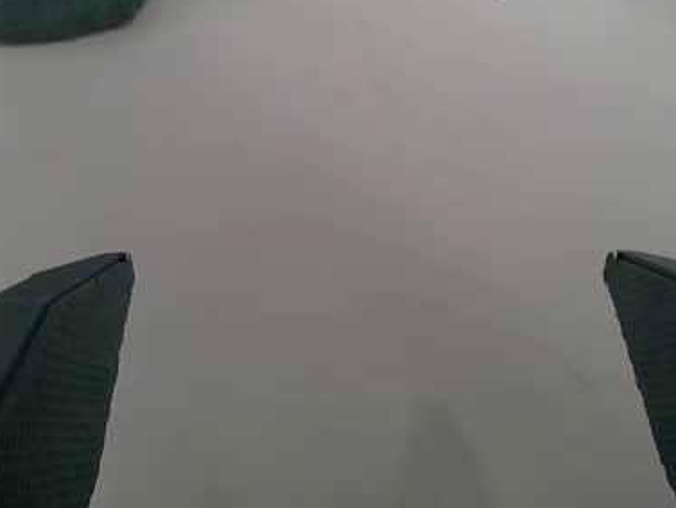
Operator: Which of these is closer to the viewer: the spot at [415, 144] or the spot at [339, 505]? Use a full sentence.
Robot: Between the spot at [415, 144] and the spot at [339, 505], the one closer to the camera is the spot at [339, 505].
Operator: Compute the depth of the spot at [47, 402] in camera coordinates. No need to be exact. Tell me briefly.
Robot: The spot at [47, 402] sits 3 in from the camera.
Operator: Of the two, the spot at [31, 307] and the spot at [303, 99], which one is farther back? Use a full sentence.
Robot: Comparing the spot at [31, 307] with the spot at [303, 99], the object at greater depth is the spot at [303, 99].
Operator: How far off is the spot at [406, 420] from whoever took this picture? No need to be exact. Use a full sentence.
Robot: The spot at [406, 420] has a depth from the camera of 5 in.
